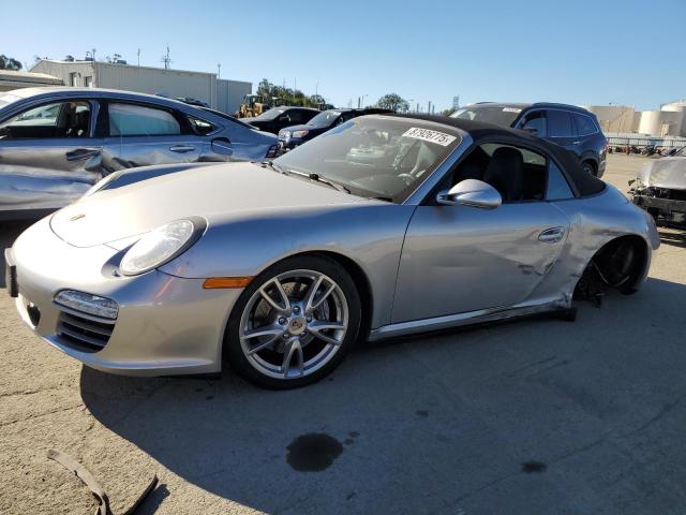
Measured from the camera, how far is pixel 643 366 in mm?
3582

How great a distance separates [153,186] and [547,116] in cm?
771

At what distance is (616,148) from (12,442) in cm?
4761

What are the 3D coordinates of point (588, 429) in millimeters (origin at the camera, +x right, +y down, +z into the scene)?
(1211, 847, 2787)

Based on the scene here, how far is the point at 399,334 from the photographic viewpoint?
3.24 m

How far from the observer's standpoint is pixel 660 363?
3.64 metres

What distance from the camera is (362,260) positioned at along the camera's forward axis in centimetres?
292

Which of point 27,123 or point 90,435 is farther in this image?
point 27,123

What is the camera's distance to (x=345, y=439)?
254 centimetres

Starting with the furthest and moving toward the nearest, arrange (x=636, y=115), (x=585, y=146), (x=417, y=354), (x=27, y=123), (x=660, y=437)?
1. (x=636, y=115)
2. (x=585, y=146)
3. (x=27, y=123)
4. (x=417, y=354)
5. (x=660, y=437)

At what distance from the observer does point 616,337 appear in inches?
159

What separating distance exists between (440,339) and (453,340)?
0.09 m

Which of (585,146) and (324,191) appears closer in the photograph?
(324,191)

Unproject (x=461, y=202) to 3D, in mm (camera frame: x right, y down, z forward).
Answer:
(654, -305, 3127)

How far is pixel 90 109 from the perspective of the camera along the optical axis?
5426mm

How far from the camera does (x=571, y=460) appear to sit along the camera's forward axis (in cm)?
252

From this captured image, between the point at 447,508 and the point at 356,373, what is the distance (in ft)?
3.57

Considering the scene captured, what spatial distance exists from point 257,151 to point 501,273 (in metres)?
3.64

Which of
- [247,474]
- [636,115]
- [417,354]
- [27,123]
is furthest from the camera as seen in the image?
[636,115]

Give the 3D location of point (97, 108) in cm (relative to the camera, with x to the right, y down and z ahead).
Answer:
(-236, -143, 544)

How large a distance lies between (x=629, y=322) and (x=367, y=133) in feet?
8.19

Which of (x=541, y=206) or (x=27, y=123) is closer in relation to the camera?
(x=541, y=206)

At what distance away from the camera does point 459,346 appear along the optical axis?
363 cm
